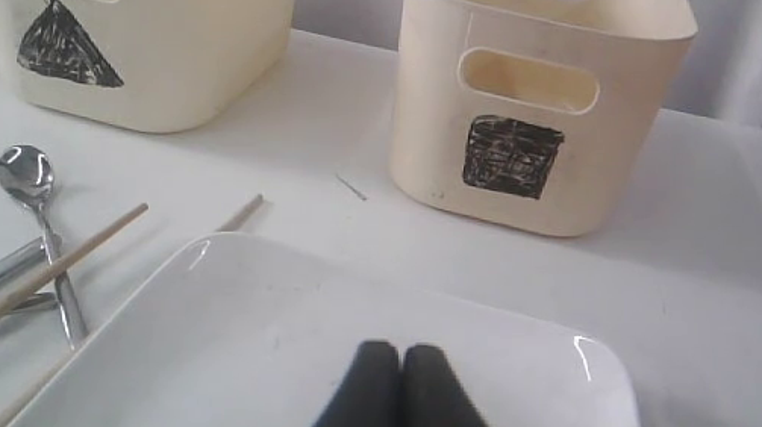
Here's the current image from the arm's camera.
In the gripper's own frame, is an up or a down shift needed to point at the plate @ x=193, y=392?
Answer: down
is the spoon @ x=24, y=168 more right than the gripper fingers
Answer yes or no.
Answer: No
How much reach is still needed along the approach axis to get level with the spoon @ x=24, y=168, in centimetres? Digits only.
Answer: 32
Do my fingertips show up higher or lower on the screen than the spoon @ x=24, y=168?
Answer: Lower
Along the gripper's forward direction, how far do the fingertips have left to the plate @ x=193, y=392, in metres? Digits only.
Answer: 0.18
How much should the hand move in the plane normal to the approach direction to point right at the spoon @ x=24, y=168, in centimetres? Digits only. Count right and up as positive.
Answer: -22, -7
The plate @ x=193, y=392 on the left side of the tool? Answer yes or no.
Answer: Yes
